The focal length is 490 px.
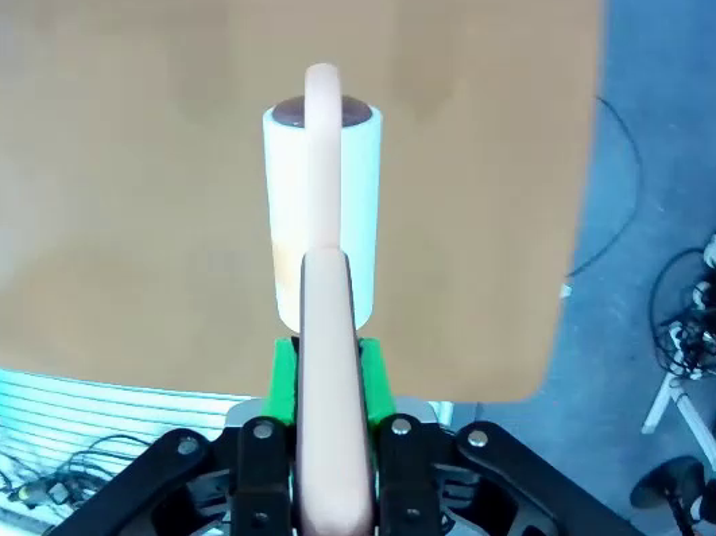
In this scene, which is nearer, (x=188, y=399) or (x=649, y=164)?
(x=188, y=399)

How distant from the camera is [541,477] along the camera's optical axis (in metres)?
0.104

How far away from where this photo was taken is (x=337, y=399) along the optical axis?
0.127 m

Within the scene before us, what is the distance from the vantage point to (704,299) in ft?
4.271

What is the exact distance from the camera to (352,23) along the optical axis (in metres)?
0.363

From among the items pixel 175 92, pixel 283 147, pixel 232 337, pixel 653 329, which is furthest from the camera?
pixel 653 329

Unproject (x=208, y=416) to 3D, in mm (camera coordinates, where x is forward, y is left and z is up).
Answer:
(669, 217, -219)

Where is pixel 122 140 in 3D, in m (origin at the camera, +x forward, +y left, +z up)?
(0.409, 0.220, 0.119)

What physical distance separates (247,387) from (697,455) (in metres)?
2.215

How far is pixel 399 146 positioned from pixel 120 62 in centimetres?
26.4

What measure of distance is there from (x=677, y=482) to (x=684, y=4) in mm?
1883

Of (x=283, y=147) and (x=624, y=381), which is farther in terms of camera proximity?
(x=624, y=381)

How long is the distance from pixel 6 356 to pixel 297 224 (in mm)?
568

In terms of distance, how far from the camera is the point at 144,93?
0.391 metres

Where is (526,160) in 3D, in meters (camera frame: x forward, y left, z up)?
(0.407, -0.149, 0.094)

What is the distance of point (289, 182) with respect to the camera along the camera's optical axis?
7.71 inches

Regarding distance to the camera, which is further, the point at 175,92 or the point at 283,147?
the point at 175,92

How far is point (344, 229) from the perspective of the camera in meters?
0.201

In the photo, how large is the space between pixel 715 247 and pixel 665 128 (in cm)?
43.2

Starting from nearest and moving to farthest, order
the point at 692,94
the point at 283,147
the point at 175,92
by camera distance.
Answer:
the point at 283,147
the point at 175,92
the point at 692,94

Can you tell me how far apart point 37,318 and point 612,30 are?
4.570 ft

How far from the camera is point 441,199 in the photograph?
425 millimetres

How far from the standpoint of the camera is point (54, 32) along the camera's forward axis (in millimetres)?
363
